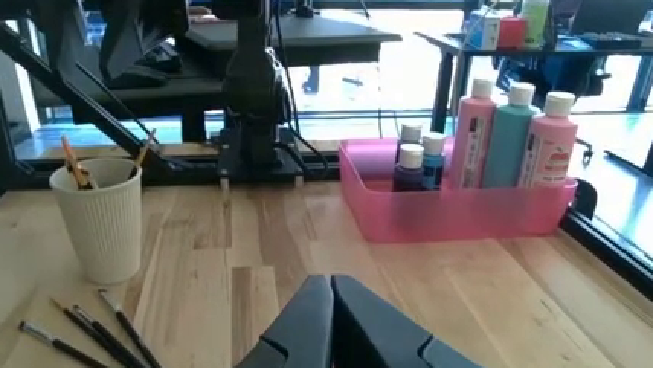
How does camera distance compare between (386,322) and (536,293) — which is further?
(536,293)

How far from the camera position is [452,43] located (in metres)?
2.418

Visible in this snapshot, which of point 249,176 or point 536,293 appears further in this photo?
point 249,176

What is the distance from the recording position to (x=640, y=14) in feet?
8.465

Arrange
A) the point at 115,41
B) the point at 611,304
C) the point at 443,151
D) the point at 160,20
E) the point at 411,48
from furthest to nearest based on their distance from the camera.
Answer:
the point at 411,48 > the point at 443,151 > the point at 611,304 > the point at 160,20 > the point at 115,41

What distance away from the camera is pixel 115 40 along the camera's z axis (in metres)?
0.249

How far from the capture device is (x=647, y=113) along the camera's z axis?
3.920m

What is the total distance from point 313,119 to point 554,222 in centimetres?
309.7

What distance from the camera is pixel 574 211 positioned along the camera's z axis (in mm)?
627

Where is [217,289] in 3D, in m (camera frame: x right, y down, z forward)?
(-0.108, 0.104, 0.479)

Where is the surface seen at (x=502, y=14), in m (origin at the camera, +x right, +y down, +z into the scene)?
(0.779, -0.752, 2.303)

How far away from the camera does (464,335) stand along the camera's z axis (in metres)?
0.435

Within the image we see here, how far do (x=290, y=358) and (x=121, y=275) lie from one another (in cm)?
46.1

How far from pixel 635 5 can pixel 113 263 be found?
112.57 inches

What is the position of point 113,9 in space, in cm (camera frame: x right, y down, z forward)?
(-11.2, -9.1, 25.5)

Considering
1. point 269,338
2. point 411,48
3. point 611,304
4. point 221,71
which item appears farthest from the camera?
point 411,48

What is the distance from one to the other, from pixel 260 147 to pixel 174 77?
1.316 feet

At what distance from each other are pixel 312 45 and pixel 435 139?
1.813ft

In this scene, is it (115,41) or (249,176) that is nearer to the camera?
(115,41)

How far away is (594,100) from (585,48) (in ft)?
5.556

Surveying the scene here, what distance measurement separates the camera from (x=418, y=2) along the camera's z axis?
3562 millimetres

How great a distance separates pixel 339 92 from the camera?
361.4cm

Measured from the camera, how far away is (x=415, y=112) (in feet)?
12.014
